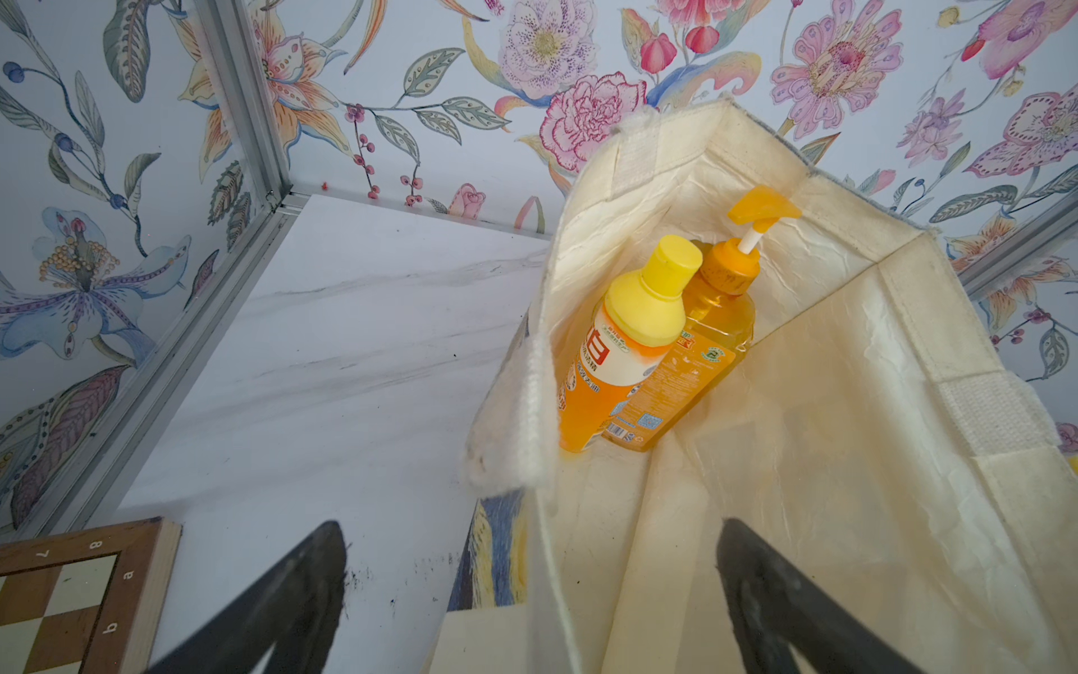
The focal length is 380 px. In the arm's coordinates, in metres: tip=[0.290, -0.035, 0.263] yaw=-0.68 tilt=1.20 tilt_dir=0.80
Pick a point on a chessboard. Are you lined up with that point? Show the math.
Chessboard: pixel (84, 583)
Spot straight below the gripper: (454, 637)
Offset right in the image ≈ -0.228 m
Offset up in the image ≈ 0.018 m
Image right, in the arm's axes = (cos(yaw), sin(yaw)) = (cos(-0.68), sin(-0.68)) = (0.778, -0.629)
Image up, in the arm's axes = (-sin(yaw), cos(yaw)) = (0.629, 0.778)
Move = offset right * image right + offset up * image up = -0.228 * (0.778, -0.629) + 0.018 * (0.629, 0.778) = (-0.166, 0.157) m
Target = tip + move = (0.290, -0.035) + (-0.166, 0.157) = (0.124, 0.122) m
Distance to move = sqrt((-0.166)^2 + 0.157^2) = 0.228 m
Lined up (within 0.02 m)? 0.228 >= 0.02, so no
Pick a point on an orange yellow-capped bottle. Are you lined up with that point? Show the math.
Orange yellow-capped bottle: pixel (634, 331)
Spot straight below the gripper: (454, 637)
Offset right in the image ≈ 0.078 m
Offset up in the image ≈ 0.128 m
Image right, in the arm's axes = (cos(yaw), sin(yaw)) = (cos(-0.68), sin(-0.68)) = (0.778, -0.629)
Image up, in the arm's axes = (-sin(yaw), cos(yaw)) = (0.629, 0.778)
Move = offset right * image right + offset up * image up = 0.078 * (0.778, -0.629) + 0.128 * (0.629, 0.778) = (0.141, 0.051) m
Target = tip + move = (0.290, -0.035) + (0.141, 0.051) = (0.431, 0.016) m
Distance to move = sqrt(0.141^2 + 0.051^2) = 0.150 m
Lined up (within 0.02 m)? 0.150 >= 0.02, so no
